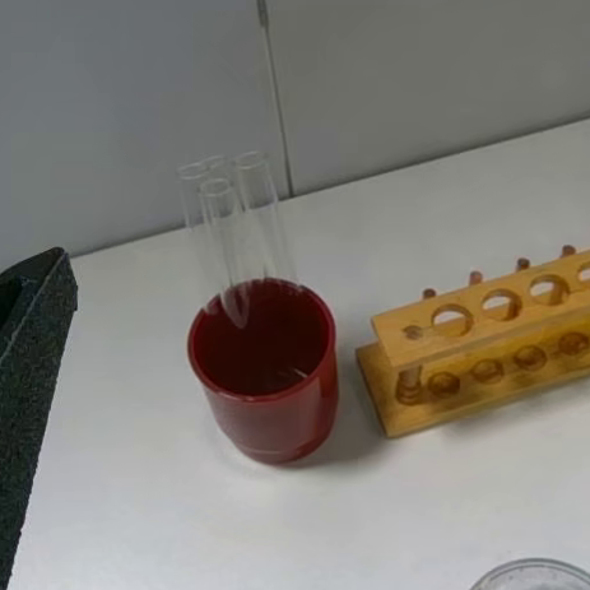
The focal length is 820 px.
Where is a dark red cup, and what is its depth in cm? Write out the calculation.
Position in the image: (266, 361)
Endpoints: (237, 287), (311, 452)
Size in the image = sqrt((311 - 237)**2 + (452 - 287)**2) = 181 px
True size ~ 10.9 cm
Depth = focal length * true size / size in the image = 820 * 10.9 / 181 = 49.4 cm
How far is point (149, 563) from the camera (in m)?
0.479
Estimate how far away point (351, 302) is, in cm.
57.9
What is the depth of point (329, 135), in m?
0.608
